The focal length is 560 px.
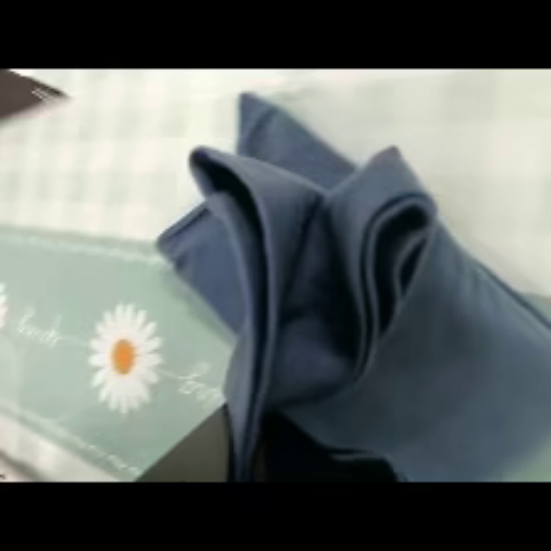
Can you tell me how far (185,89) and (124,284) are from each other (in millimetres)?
223

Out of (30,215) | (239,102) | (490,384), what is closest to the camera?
(490,384)

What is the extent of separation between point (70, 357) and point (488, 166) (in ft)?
1.66

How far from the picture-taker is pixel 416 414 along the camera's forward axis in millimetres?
374

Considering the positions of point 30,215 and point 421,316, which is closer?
point 421,316

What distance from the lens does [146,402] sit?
59.6 centimetres

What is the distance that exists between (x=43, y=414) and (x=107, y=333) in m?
0.15

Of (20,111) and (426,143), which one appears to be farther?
(20,111)

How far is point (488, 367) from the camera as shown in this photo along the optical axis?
367 mm

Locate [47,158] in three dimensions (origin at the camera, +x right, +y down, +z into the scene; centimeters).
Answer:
(-25.8, -19.9, 76.1)

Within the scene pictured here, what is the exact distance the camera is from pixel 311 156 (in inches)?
19.19

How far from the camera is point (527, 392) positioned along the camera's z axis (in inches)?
14.15

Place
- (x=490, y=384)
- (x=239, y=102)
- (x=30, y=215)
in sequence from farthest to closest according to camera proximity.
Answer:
1. (x=30, y=215)
2. (x=239, y=102)
3. (x=490, y=384)

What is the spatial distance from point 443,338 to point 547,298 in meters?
0.07

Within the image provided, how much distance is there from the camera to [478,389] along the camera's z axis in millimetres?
368

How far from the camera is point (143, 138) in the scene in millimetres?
644

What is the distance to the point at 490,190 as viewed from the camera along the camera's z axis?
1.324 ft

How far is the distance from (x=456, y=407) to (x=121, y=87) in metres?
0.53

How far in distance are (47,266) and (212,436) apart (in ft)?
2.08

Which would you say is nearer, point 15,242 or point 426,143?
point 426,143

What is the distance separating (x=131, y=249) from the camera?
0.64 metres

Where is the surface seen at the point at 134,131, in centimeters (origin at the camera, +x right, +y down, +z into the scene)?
(-12.2, -20.3, 65.7)

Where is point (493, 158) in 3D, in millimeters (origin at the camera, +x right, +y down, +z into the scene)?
(182, -106, 405)
